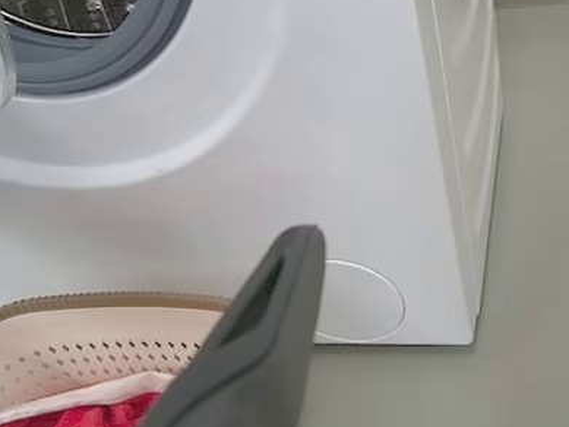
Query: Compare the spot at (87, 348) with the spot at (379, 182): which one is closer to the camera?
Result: the spot at (379, 182)
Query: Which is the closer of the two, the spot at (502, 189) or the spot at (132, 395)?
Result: the spot at (132, 395)
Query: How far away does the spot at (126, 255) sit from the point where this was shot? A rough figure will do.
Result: 694 millimetres
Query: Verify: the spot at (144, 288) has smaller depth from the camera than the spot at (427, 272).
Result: nope
